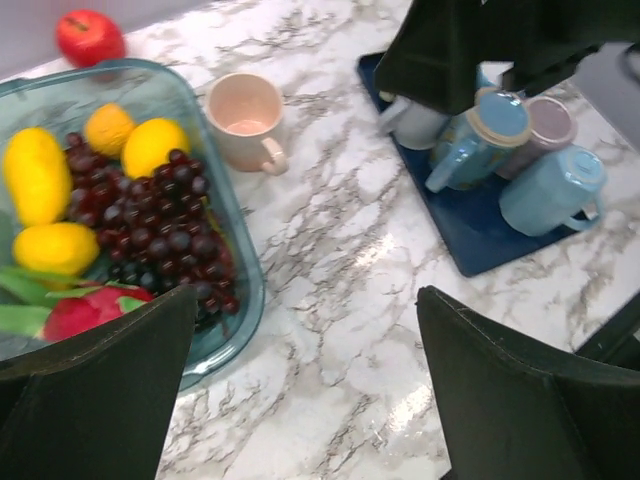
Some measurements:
Operator: The light blue faceted mug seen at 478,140 is the goal: which vertical direction on screen gets the dark blue tray seen at 481,240 there?
Options: down | up
Robot: up
Operator: Would the fingertips move past the light blue faceted mug with the gripper advancing 27 inches?
Options: Yes | No
Robot: Yes
Operator: In the picture, does the dark blue tray seen at 481,240 sit to the left or to the right of the jaws of the gripper?
Options: right | left
Robot: right
Operator: As pictured, is the light blue faceted mug to the right or the left of the gripper fingers?
Options: left | right
Robot: right
Operator: If the camera-carrying gripper advances 8.1 inches, do the fingertips travel past the point even with the dark blue tray seen at 481,240?
Options: Yes | No
Robot: No
